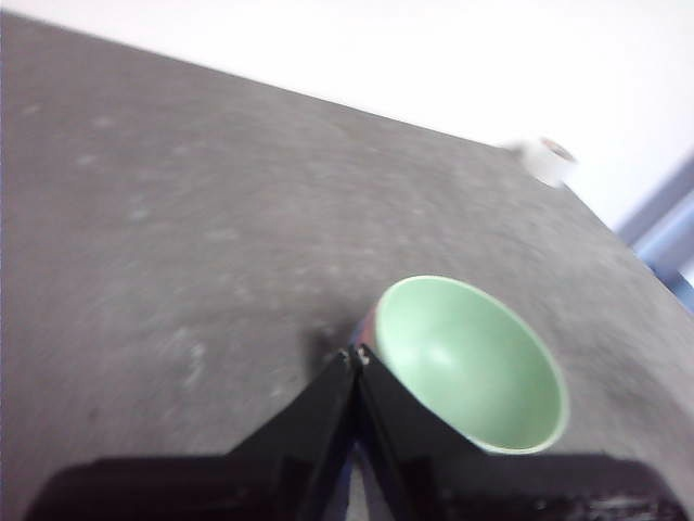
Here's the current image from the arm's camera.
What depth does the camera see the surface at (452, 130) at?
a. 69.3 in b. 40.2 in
b
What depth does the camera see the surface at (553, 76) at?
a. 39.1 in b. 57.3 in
a
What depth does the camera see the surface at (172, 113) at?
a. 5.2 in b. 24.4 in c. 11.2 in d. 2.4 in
b
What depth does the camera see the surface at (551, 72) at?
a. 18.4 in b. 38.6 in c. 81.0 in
b
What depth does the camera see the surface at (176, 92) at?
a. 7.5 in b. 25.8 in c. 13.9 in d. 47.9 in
b
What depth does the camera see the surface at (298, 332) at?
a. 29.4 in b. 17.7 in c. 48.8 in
b
